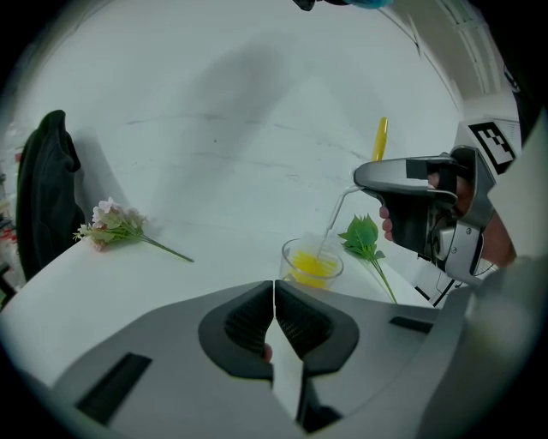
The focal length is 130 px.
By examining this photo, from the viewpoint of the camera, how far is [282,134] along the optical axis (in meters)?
0.327

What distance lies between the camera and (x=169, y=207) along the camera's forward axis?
1.146 ft

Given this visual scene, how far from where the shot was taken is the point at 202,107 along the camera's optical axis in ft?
0.866

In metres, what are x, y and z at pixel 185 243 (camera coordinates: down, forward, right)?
(0.068, 0.312, -0.245)

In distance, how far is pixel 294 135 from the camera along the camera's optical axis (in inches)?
13.05

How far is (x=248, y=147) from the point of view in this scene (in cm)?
32.7

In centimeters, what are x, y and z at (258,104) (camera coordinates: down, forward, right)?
(-31.2, 28.5, -4.4)

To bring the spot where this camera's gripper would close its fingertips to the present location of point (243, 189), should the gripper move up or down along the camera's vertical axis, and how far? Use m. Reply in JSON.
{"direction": "up", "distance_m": 0.137}

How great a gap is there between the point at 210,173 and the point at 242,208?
0.462 ft

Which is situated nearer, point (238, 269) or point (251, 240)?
point (238, 269)

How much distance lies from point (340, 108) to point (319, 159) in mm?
191

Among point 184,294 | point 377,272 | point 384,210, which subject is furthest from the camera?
point 377,272

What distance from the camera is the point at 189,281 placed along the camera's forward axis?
0.228 meters

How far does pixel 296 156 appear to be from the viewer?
1.167 feet

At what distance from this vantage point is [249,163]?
34.4 cm

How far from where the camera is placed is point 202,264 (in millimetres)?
273

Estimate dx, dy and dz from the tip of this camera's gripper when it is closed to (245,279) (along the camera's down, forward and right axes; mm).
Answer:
(82, 155, -72)

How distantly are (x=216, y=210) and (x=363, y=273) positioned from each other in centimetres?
48.2

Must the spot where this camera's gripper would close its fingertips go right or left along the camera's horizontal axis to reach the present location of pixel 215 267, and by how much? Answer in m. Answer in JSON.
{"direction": "left", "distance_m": 0.145}

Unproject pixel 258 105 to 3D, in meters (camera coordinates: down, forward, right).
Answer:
(-0.307, 0.287, -0.044)

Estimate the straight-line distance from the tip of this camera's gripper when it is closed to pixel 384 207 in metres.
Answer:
0.146

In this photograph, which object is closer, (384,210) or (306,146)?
(384,210)

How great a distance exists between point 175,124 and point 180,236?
324mm

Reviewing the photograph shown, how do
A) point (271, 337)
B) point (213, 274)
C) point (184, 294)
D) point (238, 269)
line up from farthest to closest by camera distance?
point (238, 269), point (213, 274), point (184, 294), point (271, 337)

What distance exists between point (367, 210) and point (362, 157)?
0.699 ft

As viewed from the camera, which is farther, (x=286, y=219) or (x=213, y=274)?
(x=286, y=219)

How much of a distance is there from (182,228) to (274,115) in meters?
0.431
